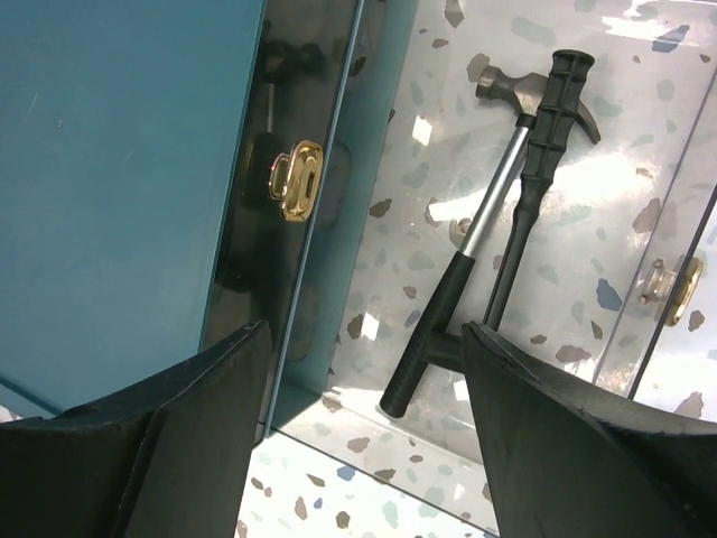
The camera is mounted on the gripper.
[request] Work out how far the spot at (392, 191) is from the camera's viewpoint. (Unit: cm) Leave out the unit.
[reply] 32.6
[request] In the actual world, the spot at (421, 182) is how far from the spot at (276, 118)? (Unit: cm) Leave out the unit.
[reply] 14.3
[request] Can you estimate how far the spot at (174, 294) is from the spot at (392, 191)? (Unit: cm) Leave out the unit.
[reply] 17.9
[request] please estimate depth for the spot at (404, 387)
(Unit: cm) Leave out the unit.
[reply] 30.7
[request] What's the distance from my viewpoint to the spot at (174, 294)? (Unit: cm) Leave out the unit.
[reply] 20.1
[request] depth from camera for the spot at (276, 118)
(Unit: cm) Leave out the unit.
[reply] 19.9
[request] Let me know the depth of the spot at (421, 182). (Unit: cm) Leave out the unit.
[reply] 31.7
